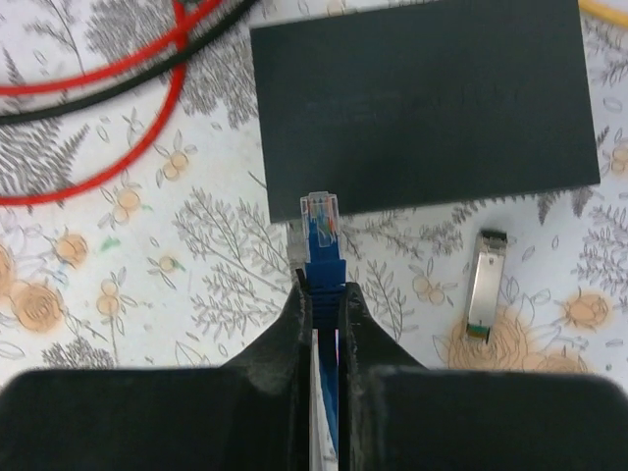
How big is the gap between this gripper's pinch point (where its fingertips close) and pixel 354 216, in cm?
8.9

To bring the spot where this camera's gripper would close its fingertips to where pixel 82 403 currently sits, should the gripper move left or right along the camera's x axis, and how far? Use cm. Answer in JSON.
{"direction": "left", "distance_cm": 2.3}

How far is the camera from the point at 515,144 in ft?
0.649

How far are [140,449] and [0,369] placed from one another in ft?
0.930

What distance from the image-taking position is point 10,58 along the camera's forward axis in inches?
9.97

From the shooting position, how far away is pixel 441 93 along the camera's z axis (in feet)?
0.663

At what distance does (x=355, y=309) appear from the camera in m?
0.115

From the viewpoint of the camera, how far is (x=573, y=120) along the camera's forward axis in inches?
7.69

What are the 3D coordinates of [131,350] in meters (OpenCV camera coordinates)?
(-0.103, 0.065, 0.242)

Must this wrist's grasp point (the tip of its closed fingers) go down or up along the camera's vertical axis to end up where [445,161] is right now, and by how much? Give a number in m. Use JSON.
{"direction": "up", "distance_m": 0.055}

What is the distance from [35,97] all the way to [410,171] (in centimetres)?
21.9

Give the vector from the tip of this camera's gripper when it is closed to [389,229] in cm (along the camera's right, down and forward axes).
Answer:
(3.6, -2.3, 7.9)

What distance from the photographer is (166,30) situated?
9.60 inches

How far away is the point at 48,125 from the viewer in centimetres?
25.0

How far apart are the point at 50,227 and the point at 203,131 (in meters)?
0.105

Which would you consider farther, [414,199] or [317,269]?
[414,199]

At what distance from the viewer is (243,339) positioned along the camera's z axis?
23.5cm

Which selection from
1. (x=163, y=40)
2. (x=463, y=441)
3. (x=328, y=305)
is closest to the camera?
(x=463, y=441)

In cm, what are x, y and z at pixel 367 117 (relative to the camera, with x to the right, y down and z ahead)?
(2.6, -5.7, 20.6)

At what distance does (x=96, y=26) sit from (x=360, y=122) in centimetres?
16.7

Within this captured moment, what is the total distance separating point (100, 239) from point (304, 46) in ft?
0.509

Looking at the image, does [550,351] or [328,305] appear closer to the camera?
[328,305]

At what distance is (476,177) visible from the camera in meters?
0.200

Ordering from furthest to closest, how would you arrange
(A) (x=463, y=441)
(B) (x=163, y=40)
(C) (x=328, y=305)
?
1. (B) (x=163, y=40)
2. (C) (x=328, y=305)
3. (A) (x=463, y=441)

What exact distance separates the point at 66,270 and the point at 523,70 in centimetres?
26.6

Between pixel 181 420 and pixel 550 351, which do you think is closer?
pixel 181 420

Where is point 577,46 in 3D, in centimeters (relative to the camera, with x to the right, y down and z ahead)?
(12.5, -8.9, 19.6)
